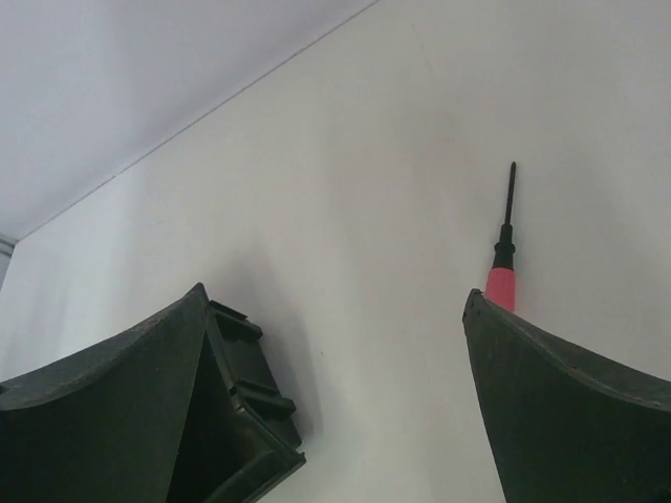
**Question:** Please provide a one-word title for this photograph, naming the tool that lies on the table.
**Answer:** Screwdriver

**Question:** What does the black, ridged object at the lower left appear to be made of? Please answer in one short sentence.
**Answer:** It appears to be made of plastic.

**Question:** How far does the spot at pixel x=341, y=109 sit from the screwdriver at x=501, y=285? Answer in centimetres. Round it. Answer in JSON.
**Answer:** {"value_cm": 29}

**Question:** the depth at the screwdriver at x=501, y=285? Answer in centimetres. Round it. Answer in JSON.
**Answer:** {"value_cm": 32}

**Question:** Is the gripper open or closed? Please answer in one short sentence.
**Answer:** The gripper is open.

